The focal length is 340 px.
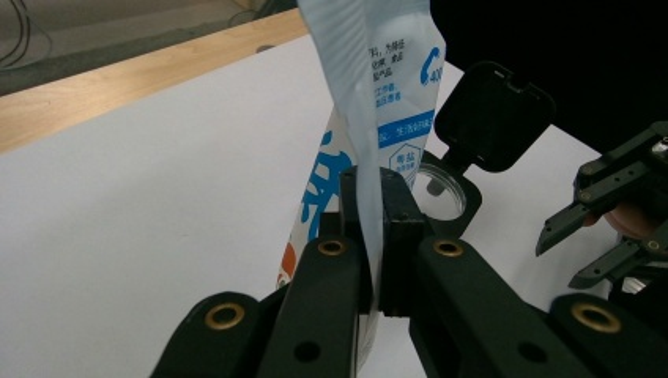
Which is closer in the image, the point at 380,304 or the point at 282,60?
the point at 380,304

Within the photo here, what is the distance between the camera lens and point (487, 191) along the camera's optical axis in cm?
41.3

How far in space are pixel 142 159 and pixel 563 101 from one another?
74.1 cm

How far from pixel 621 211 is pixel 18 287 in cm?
43.0

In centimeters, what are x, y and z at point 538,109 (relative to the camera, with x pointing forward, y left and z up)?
(24.6, -14.9, 5.7)

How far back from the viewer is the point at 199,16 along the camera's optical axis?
167.5 cm

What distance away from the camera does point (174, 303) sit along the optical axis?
0.797 ft

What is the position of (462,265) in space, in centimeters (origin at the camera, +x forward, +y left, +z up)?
(6.8, -2.6, -1.5)

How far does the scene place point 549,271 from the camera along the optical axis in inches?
13.98

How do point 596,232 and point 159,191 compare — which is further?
point 596,232

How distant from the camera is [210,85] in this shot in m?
0.41

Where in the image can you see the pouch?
(378, 95)

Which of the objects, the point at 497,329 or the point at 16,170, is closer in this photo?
the point at 497,329

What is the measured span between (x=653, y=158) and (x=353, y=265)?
26.3cm

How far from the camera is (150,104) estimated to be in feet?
1.18

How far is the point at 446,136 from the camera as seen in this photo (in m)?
0.29

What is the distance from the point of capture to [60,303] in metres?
0.23

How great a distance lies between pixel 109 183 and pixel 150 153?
0.05 metres
